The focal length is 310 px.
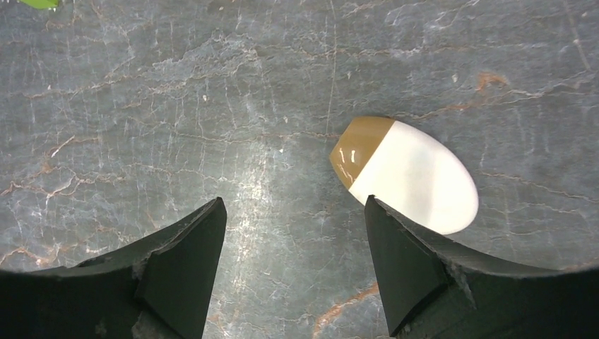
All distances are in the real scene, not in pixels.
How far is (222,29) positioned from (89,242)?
0.23m

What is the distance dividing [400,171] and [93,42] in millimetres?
294

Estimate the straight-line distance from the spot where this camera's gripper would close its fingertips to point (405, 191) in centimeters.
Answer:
8.3

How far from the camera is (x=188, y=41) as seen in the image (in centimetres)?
25.7

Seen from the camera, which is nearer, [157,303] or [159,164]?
[157,303]

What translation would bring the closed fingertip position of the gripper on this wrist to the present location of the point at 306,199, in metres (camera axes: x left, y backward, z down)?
(-0.008, -0.084, 0.005)

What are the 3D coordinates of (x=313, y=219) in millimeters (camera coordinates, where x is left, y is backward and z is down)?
(-12, -232, 38)

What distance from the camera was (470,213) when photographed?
0.19 meters

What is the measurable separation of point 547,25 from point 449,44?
59 mm

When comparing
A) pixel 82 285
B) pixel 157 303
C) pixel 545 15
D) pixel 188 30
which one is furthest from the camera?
pixel 188 30

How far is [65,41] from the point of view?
288 mm

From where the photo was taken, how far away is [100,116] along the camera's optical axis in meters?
0.28

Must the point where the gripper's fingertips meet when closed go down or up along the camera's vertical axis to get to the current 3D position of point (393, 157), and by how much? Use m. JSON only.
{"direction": "up", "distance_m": 0.025}

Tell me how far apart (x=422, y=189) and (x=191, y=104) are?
0.630ft

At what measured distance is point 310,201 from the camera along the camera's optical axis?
23.3 cm

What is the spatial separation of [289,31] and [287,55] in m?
0.02

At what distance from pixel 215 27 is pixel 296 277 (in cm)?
21.3

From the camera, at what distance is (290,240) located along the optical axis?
0.776 ft

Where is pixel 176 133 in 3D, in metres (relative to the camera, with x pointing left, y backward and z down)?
(0.104, -0.260, -0.031)

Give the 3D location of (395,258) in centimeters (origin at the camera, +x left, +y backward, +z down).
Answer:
(-3.3, -10.3, 3.0)

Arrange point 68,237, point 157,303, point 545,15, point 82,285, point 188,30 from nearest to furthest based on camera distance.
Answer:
point 82,285 → point 157,303 → point 545,15 → point 188,30 → point 68,237

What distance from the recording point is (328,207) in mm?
230

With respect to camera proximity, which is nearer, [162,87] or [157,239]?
[157,239]

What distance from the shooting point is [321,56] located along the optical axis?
23.1cm

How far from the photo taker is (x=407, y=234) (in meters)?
0.10

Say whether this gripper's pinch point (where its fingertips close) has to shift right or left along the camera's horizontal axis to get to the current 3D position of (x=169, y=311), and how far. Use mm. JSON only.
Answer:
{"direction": "left", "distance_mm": 34}

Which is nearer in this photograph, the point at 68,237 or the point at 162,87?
the point at 162,87
